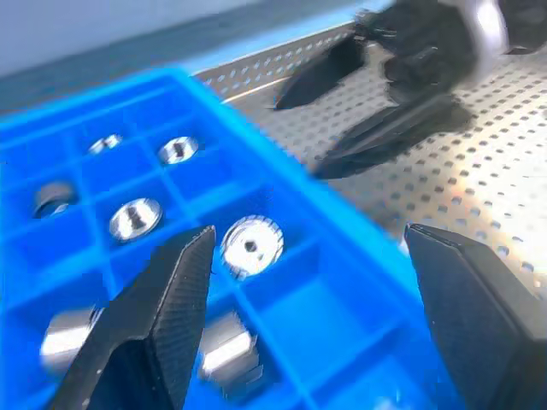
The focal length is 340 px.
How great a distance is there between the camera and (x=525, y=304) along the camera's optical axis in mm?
62

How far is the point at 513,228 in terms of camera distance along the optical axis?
0.230m

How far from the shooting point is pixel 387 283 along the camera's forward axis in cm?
14.1

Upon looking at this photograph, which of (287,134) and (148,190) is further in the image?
(287,134)

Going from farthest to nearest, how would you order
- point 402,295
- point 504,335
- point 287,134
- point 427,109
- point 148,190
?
1. point 287,134
2. point 148,190
3. point 427,109
4. point 402,295
5. point 504,335

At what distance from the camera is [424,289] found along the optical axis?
0.090 m

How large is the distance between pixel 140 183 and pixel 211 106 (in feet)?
0.257

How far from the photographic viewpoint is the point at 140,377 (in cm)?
6.1

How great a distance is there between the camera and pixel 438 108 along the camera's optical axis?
0.531 feet

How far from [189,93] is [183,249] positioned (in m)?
0.230

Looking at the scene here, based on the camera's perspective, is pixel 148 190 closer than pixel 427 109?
No

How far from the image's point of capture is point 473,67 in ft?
0.553

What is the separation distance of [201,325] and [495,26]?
185 millimetres

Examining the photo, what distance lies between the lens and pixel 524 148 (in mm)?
286

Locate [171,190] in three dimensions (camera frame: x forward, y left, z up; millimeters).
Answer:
(229, 70, 12)

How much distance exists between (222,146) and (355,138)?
11.3 cm

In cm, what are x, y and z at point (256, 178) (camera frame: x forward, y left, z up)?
(22.1, 1.2, 1.9)

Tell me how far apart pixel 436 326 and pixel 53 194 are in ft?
0.812

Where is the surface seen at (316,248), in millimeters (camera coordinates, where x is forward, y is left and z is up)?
(180, -22, -22)

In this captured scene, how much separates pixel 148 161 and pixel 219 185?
63 millimetres

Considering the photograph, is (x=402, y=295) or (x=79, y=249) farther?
(x=79, y=249)

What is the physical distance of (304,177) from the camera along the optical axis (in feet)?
0.609

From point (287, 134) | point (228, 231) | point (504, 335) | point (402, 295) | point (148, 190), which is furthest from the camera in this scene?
point (287, 134)
